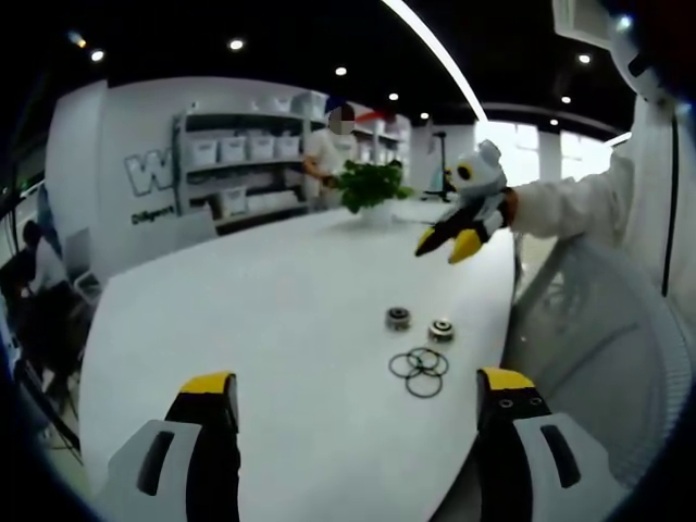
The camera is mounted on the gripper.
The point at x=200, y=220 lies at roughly 104.3 centimeters from the camera.
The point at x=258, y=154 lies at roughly 203.8 centimeters from the camera.
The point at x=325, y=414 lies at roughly 20.8 centimeters from the camera.
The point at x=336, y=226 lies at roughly 106.1 centimeters from the camera.
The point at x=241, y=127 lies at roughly 216.1 centimeters from the camera.
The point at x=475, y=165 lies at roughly 26.3 centimeters from the camera.
